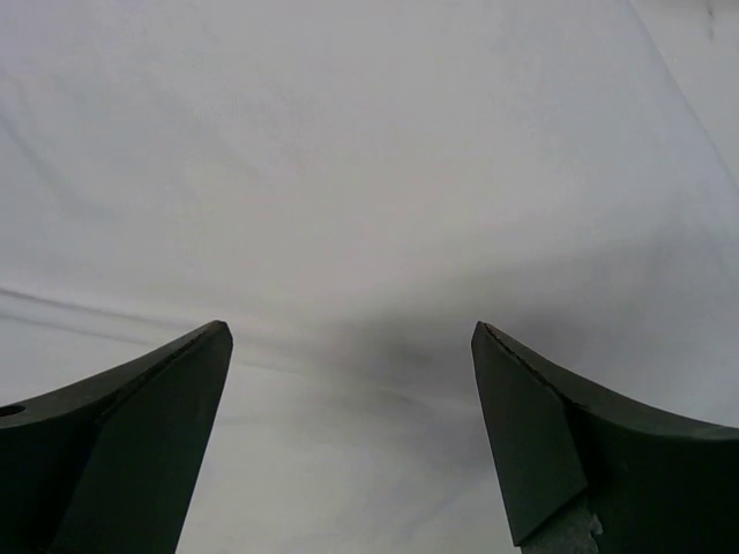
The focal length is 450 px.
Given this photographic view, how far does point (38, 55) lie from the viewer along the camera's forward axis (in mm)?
255

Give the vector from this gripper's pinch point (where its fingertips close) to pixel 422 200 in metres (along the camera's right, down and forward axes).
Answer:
(0.032, -0.058, 0.073)

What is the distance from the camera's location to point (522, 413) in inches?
4.14

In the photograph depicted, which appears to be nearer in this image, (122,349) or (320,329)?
(320,329)

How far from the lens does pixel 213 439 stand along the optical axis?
0.272m

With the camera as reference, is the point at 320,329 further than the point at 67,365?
No

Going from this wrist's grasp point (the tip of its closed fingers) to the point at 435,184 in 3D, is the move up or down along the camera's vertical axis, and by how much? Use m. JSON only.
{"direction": "up", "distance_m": 0.065}

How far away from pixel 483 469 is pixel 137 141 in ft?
0.854

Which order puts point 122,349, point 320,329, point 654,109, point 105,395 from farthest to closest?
point 122,349
point 320,329
point 654,109
point 105,395

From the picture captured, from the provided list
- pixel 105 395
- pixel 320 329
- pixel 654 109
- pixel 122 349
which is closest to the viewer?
pixel 105 395

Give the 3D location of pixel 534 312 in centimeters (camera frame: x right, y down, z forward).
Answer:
(8.0, 1.4, 22.0)

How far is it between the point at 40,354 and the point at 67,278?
0.058 metres

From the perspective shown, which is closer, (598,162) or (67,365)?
(598,162)

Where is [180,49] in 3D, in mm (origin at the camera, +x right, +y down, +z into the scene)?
(-100, -124, 236)

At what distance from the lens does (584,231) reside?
0.209 m

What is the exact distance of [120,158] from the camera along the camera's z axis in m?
0.254

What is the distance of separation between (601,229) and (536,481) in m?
0.148

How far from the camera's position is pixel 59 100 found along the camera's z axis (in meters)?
0.257

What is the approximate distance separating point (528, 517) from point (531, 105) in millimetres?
174

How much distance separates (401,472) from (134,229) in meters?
0.205

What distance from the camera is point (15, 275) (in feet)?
0.930

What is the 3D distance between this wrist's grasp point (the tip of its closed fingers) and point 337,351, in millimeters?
98

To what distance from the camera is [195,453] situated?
0.122 meters

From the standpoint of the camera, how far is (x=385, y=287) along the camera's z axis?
234 mm

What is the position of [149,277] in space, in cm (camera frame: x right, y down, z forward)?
(-12.9, -0.4, 26.3)

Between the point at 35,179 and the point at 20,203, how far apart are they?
20mm

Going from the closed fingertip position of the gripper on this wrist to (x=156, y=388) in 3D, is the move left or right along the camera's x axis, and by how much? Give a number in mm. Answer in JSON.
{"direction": "left", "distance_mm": 41}
